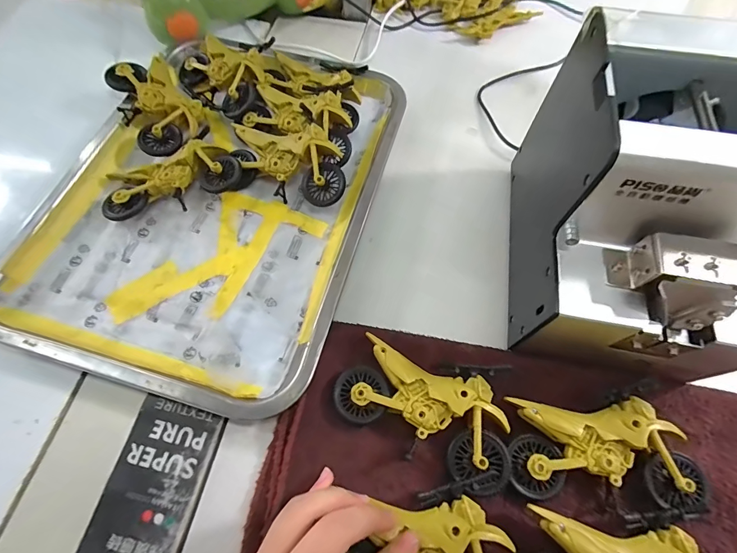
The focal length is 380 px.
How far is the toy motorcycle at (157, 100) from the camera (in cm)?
35.5
